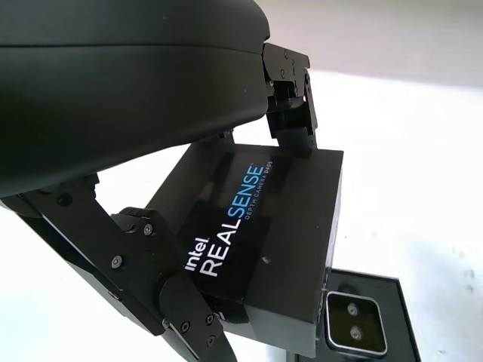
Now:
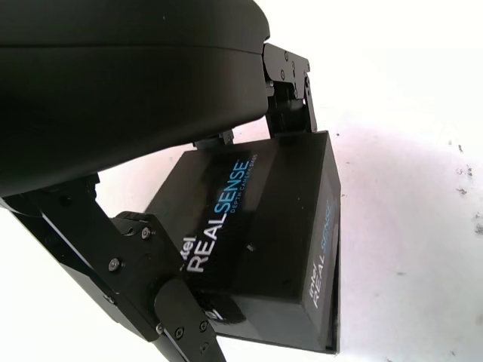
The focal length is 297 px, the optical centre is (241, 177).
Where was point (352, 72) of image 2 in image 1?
[395, 179]
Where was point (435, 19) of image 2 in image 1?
[446, 147]
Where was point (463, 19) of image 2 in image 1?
[464, 149]
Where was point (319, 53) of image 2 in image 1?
[368, 162]
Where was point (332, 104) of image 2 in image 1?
[383, 203]
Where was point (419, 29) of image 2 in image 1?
[437, 152]
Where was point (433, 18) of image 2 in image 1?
[445, 146]
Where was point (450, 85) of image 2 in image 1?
[466, 196]
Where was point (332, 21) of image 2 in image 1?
[374, 139]
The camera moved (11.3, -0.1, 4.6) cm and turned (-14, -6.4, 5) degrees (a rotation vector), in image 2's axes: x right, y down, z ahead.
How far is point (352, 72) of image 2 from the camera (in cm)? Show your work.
Same point in image 1: (395, 179)
Lens distortion: small
Without the rotation = (395, 179) rotated by (14, 6.4, -5) degrees = (443, 86)
Disparity in x = 443 - 352 = 91 px
Pixels from centre = 443 - 241 = 202 px
Depth = (focal length * move right - pixels from centre * move ahead) / disparity = (297 * 11.3 - 202 * 4.6) / 91 = (3356.1 - 929.2) / 91 = 2426.9 / 91 = 26.7 cm
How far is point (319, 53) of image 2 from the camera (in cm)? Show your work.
Same point in image 1: (368, 162)
Lens distortion: small
Without the rotation = (368, 162) rotated by (14, 6.4, -5) degrees = (412, 70)
Disparity in x = 412 - 319 = 93 px
Pixels from centre = 412 - 241 = 171 px
Depth = (focal length * move right - pixels from centre * move ahead) / disparity = (297 * 11.3 - 171 * 4.6) / 93 = (3356.1 - 786.6) / 93 = 2569.5 / 93 = 27.6 cm
